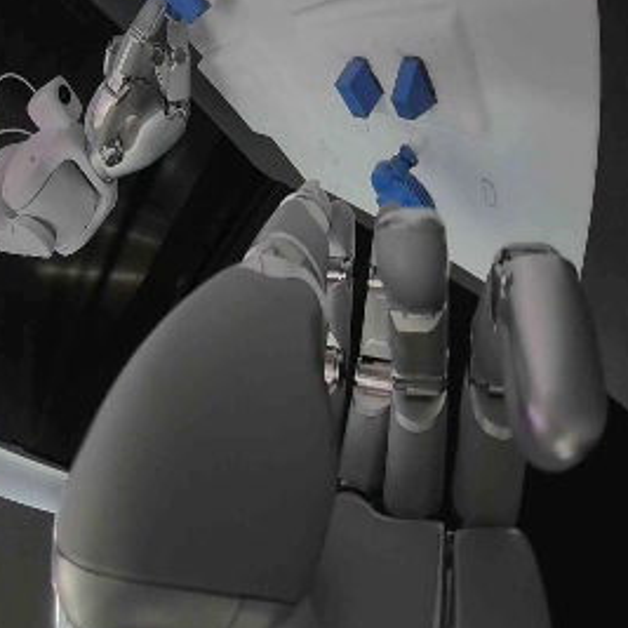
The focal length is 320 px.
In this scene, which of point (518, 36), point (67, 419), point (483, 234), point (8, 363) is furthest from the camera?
point (67, 419)

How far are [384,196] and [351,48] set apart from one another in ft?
0.37

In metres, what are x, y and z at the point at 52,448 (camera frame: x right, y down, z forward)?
(-1.113, 0.483, 1.007)

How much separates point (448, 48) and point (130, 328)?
111.2cm

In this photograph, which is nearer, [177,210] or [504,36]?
[504,36]

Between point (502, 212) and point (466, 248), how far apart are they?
0.07m

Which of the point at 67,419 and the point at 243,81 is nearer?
the point at 243,81

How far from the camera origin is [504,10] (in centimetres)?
8.1

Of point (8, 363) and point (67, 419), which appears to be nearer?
point (8, 363)

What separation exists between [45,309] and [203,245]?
1.873 ft

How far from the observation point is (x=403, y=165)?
7.00 inches

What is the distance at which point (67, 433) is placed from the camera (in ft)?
3.33

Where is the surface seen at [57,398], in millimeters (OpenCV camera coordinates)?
(-980, 274, 933)

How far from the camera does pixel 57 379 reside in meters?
0.90

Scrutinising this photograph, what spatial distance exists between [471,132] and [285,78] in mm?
161

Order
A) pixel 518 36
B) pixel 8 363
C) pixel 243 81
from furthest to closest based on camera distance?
pixel 8 363, pixel 243 81, pixel 518 36

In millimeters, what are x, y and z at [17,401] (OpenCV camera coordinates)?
(-1131, 285, 845)

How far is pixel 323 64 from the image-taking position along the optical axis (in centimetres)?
17.7

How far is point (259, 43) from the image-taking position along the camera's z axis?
0.696ft

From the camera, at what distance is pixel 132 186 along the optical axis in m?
0.78

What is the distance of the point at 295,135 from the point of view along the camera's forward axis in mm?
321

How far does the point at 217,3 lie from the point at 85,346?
41.93 inches

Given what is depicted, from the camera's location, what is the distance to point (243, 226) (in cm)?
91.1
